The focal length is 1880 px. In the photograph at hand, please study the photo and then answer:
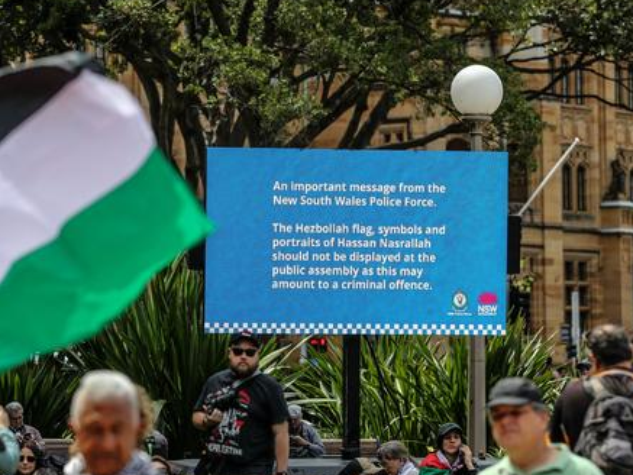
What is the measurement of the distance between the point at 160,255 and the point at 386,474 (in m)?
11.4

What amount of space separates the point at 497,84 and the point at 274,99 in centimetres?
1258

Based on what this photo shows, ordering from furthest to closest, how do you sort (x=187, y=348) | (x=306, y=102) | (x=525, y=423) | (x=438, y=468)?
(x=306, y=102) > (x=187, y=348) > (x=438, y=468) > (x=525, y=423)

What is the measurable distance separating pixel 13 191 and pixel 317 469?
11.0 m

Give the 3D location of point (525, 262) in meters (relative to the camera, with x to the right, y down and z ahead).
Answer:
(7.25, 0.88, 65.68)

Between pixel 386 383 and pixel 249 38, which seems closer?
pixel 386 383

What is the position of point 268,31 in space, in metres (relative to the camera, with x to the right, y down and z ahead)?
(-0.78, -3.35, 30.50)

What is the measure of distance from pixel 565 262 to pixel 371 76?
4014 centimetres

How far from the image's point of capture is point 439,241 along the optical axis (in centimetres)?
1696

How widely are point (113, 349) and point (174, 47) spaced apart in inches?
578

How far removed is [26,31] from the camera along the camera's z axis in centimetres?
3072

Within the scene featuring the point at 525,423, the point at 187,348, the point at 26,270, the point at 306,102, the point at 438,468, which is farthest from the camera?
the point at 306,102

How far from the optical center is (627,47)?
3501 centimetres

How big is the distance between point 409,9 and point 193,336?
529 inches

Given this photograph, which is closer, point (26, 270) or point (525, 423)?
point (26, 270)

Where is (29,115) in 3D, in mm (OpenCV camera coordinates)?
(-858, -366, 5607)

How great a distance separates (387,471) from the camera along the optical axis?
1602cm

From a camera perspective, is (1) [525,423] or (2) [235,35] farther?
(2) [235,35]

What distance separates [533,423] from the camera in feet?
21.3

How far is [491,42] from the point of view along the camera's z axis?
49.9m

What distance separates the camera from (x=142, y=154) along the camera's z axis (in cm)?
540

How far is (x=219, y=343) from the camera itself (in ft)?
64.8

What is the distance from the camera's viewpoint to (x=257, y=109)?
28882mm
